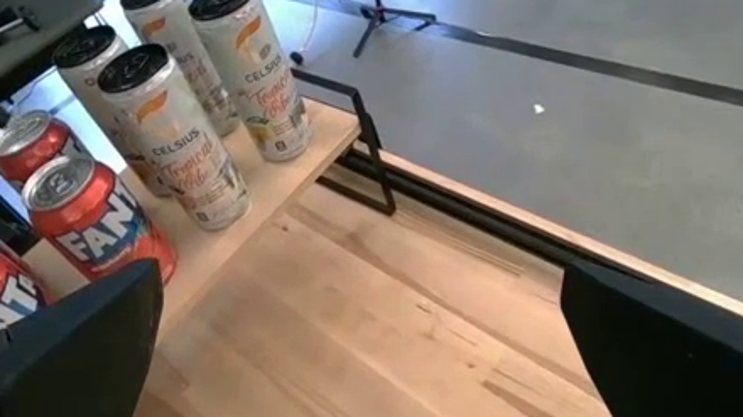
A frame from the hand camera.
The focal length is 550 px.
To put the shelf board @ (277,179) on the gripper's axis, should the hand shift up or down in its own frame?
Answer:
You'd move down.
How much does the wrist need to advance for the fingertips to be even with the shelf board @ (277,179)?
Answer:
0.372 m or so.
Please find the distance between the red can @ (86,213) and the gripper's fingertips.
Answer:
Close to 0.308 m.
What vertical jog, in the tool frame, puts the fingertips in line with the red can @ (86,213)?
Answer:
It's 0.089 m down.
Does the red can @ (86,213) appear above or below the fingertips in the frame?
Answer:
In the frame, the red can @ (86,213) is above the fingertips.
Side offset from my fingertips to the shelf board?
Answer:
Should be 0.053 m left.
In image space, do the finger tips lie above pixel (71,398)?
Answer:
Yes.
